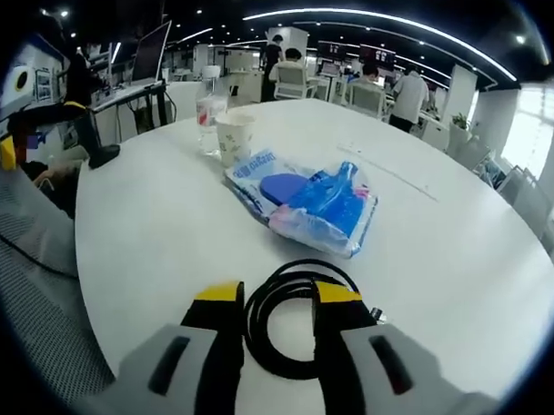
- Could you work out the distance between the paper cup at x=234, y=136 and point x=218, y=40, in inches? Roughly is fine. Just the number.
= 268
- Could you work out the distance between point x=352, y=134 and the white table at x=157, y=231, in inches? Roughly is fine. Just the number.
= 23
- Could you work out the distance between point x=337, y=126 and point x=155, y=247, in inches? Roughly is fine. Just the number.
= 25
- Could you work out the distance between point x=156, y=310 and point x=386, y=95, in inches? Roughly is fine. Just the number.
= 109
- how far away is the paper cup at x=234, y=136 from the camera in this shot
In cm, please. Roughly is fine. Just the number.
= 29
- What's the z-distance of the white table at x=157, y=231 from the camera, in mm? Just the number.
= 213
